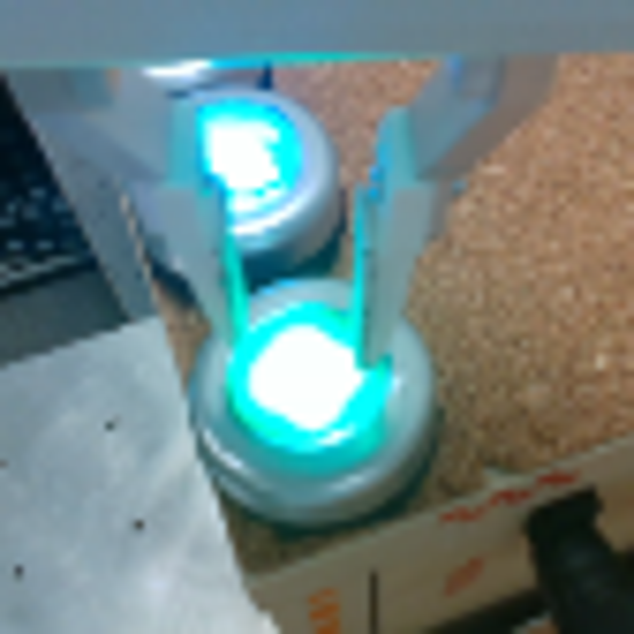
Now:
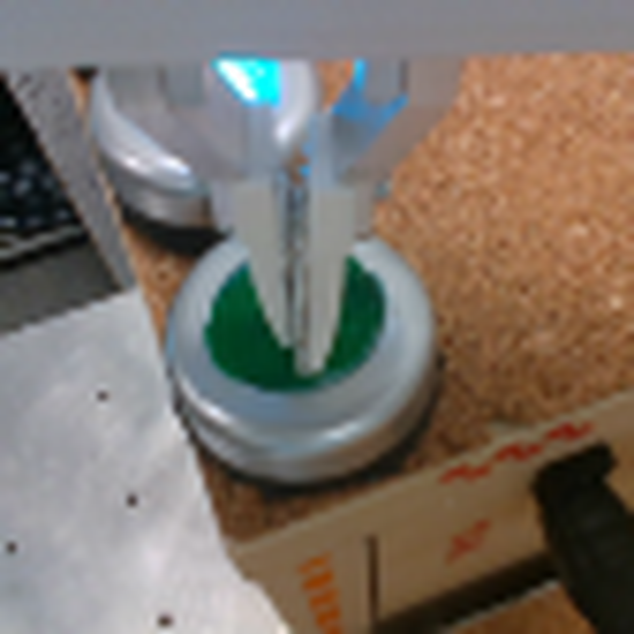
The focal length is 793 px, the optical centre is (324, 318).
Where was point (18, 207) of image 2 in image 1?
[27, 230]
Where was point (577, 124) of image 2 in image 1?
[570, 193]
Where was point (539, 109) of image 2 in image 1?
[534, 178]
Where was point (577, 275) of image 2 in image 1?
[566, 333]
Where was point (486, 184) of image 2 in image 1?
[485, 249]
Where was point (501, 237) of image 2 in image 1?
[498, 298]
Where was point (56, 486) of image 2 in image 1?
[65, 512]
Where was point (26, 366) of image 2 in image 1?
[38, 392]
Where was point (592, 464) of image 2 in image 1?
[578, 508]
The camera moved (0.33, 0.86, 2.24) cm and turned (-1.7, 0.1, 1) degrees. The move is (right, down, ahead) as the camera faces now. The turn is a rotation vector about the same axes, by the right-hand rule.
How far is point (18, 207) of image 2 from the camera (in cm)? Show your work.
Same point in image 1: (27, 230)
Lens distortion: small
Corrected for the turn = (27, 230) rotated by (1.7, -0.1, -1) degrees = (23, 211)
Disparity in x = 23 − 18 = 5 px, too small to triangulate
Depth by eye ≈ 182.4 cm
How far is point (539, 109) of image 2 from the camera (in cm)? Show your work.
Same point in image 1: (534, 178)
Lens distortion: small
Corrected for the turn = (534, 178) rotated by (1.7, -0.1, -1) degrees = (531, 150)
Disparity in y = 150 − 109 = 41 px
Pixels from centre = 150 − 318 = -168 px
Depth = (focal length × move down − pixels from centre × move ahead) ÷ disparity = (793 × 0.86 − (-168) × 2.24) ÷ 41 = (681.98 − (-376.32)) ÷ 41 = 1058.3 ÷ 41 = 25.8 cm
